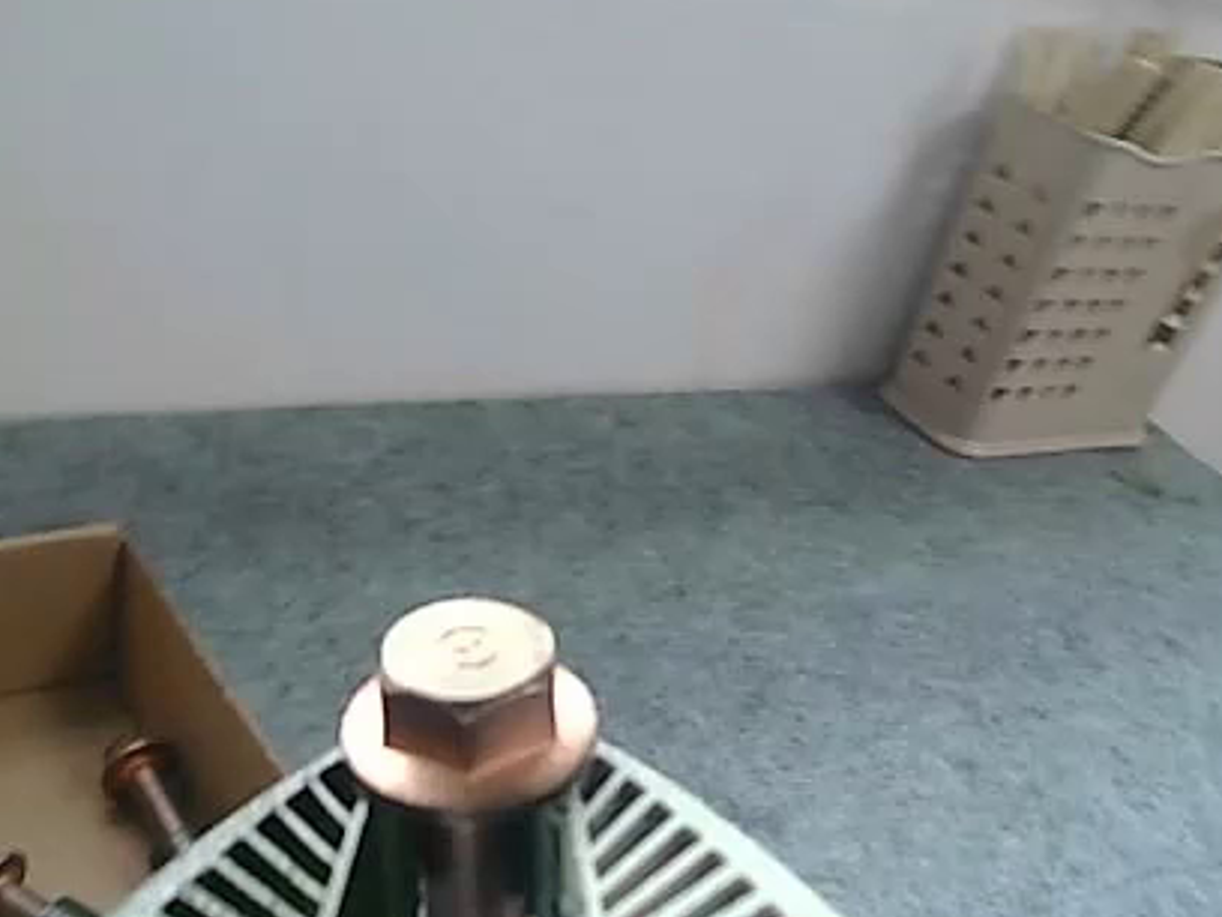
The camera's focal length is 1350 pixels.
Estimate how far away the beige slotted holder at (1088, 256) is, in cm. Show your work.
True size ≈ 15.4 cm
Edge pixels: (1017, 454), (1141, 151)
Size in pixels = √((1141 - 1017)² + (454 - 151)²) = 327 px
Depth = focal length · true size / size in pixels = 1350 · 15.4 / 327 = 63.6 cm
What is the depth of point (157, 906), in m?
0.104
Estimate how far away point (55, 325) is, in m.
0.491
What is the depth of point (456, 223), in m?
0.540
